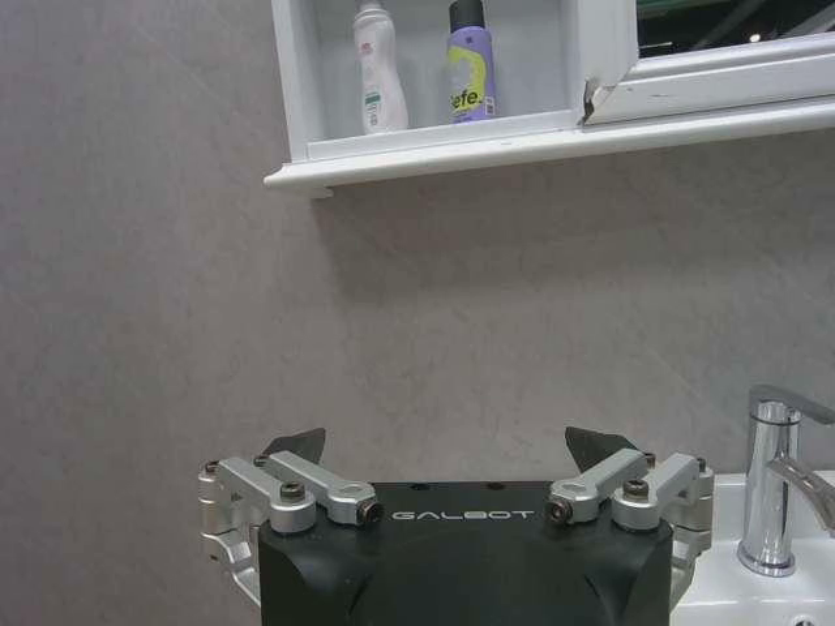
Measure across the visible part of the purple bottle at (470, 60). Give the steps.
Real span: about 4.2 cm
Edges: (449, 61), (492, 59)
Span in pixels = sqrt((492 - 449)^2 + (61 - 59)^2) = 43 px
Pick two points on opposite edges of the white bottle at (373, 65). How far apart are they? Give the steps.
Real span: about 3.6 cm
Edges: (360, 67), (397, 64)
Span in pixels = sqrt((397 - 360)^2 + (67 - 64)^2) = 37 px
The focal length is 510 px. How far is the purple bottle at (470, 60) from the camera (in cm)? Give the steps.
Depth = focal length * real span / span in pixels = 510 * 4.2 / 43 = 49.8 cm
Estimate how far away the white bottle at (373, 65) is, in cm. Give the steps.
Depth = focal length * real span / span in pixels = 510 * 3.6 / 37 = 49.6 cm
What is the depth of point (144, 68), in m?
0.602
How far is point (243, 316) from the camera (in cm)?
63.4
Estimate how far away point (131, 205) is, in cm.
63.0
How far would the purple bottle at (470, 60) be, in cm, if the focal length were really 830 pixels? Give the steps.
Depth = focal length * real span / span in pixels = 830 * 4.2 / 43 = 81.1 cm
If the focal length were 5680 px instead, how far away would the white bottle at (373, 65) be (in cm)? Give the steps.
Depth = focal length * real span / span in pixels = 5680 * 3.6 / 37 = 552.6 cm
